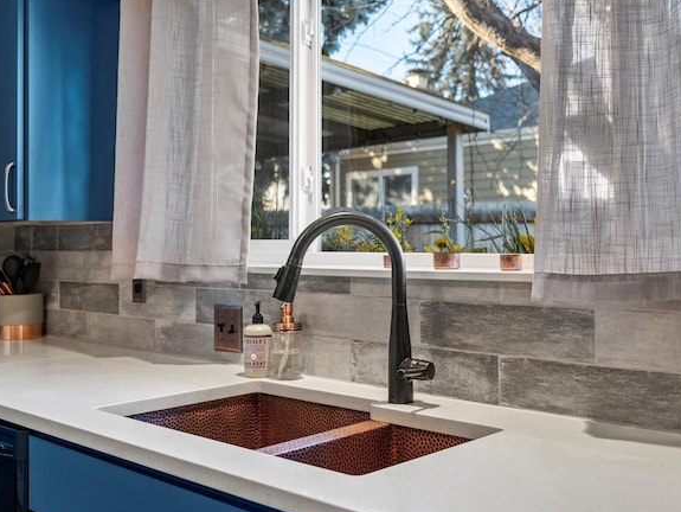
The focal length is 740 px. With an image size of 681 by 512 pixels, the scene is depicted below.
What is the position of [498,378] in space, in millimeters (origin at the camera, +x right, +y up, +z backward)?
(327, -254, -1547)

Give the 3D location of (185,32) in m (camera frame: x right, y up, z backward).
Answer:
(-0.44, 0.63, -2.10)

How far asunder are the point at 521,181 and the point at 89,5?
5.00 ft

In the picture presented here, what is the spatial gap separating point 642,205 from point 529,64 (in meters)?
0.89

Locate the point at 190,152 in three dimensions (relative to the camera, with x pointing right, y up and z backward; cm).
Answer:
(-42, 29, -207)

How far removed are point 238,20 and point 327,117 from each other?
19.2 inches

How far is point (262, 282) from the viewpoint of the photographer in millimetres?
2072

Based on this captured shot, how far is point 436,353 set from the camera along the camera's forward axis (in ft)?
5.42

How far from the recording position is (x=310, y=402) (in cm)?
175

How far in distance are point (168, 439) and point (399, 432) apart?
18.8 inches

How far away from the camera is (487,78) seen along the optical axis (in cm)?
244

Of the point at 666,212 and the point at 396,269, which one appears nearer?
the point at 666,212

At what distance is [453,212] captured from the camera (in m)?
2.22

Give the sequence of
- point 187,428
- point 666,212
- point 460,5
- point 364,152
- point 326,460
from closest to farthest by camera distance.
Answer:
point 666,212 < point 326,460 < point 187,428 < point 460,5 < point 364,152

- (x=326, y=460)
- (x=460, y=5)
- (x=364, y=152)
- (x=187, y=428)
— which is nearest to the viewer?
(x=326, y=460)

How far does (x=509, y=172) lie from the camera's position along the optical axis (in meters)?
2.56

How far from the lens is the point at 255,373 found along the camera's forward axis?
1886mm

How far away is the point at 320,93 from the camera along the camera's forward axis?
222cm

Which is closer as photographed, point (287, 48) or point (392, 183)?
point (287, 48)

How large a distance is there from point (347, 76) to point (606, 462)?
1592 mm

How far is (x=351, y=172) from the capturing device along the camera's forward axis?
281cm

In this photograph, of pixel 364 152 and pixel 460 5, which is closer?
pixel 460 5

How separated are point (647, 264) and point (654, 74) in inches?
12.3
